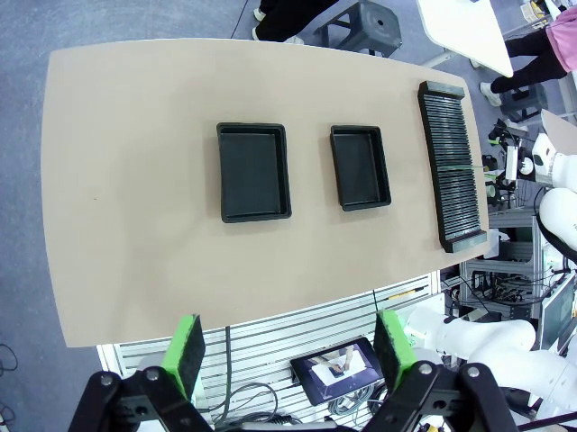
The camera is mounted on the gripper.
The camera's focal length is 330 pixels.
Is the spot at <367, 28> more than 200 centimeters from where the picture was taken?
a) No b) Yes
Answer: a)
Which is the far one, the spot at <179, 301> or the spot at <53, 12>?
a) the spot at <53, 12> b) the spot at <179, 301>
Answer: a)
In this picture, how far from the camera is the spot at <280, 406>?
a) 81 centimeters b) 46 centimeters
Answer: a)
Can you see whether the spot at <370, 133> or the spot at <188, 312> is farther from the camera?
a) the spot at <370, 133> b) the spot at <188, 312>
Answer: a)
